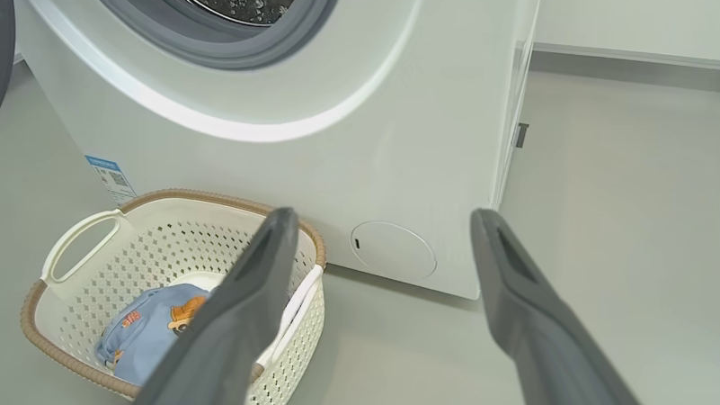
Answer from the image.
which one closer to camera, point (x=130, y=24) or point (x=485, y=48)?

point (x=485, y=48)

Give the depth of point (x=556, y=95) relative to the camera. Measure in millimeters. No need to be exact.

899

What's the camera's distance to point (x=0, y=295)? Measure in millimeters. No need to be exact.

633

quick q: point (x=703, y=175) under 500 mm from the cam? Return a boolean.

false

